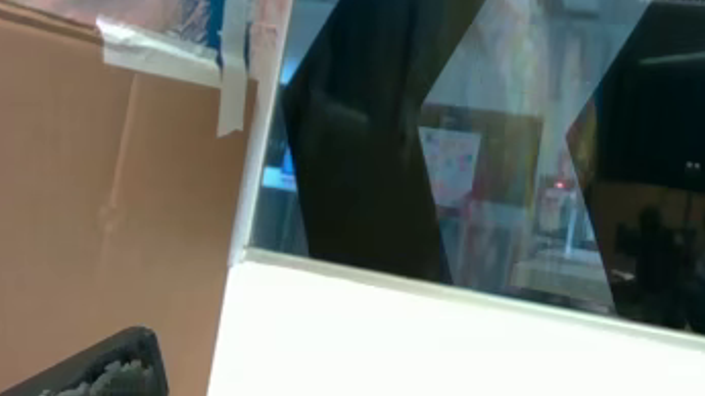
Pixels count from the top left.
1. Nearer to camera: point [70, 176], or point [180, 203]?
point [70, 176]
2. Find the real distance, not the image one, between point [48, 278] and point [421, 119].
17.7 in
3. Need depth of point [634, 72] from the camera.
29.7 in
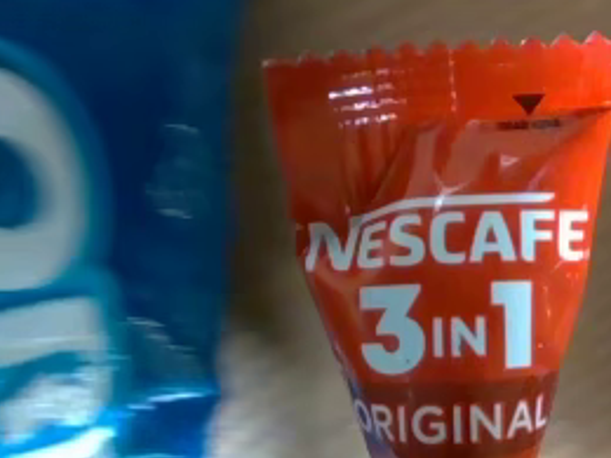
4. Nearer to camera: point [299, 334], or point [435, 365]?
point [435, 365]
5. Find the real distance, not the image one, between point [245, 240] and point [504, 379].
3.1 in
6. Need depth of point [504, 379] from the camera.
2.8 in
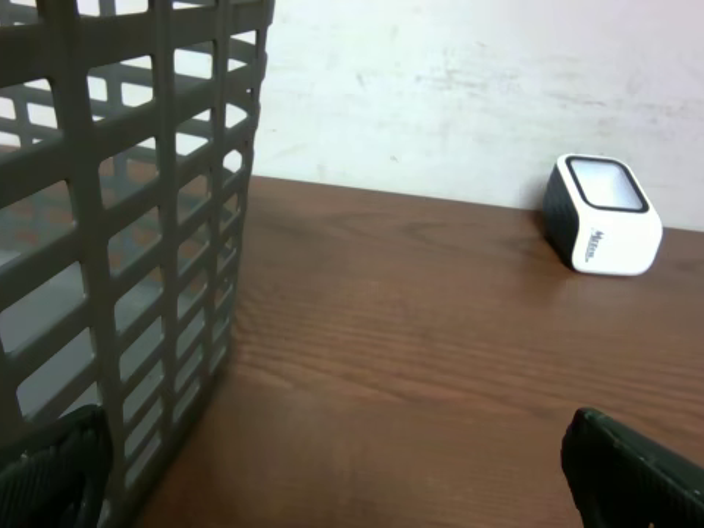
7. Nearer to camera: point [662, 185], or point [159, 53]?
point [159, 53]
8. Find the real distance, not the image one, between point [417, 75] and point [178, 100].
17.7 in
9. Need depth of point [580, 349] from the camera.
15.6 in
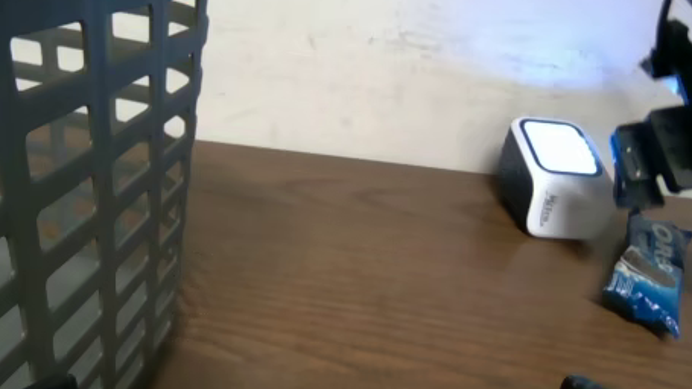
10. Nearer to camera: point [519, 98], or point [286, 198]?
point [286, 198]
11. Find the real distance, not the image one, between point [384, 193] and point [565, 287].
8.1 in
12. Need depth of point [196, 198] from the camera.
19.0 in
